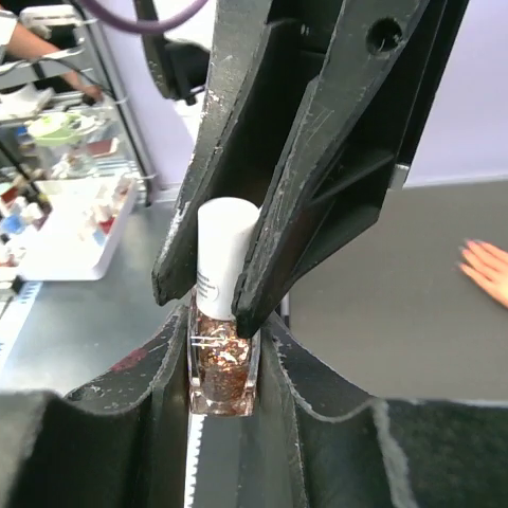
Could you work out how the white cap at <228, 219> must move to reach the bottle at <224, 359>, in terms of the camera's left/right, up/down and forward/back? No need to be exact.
Left by 0 cm, down by 4 cm, forward by 1 cm
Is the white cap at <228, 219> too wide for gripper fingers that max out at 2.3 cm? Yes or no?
No
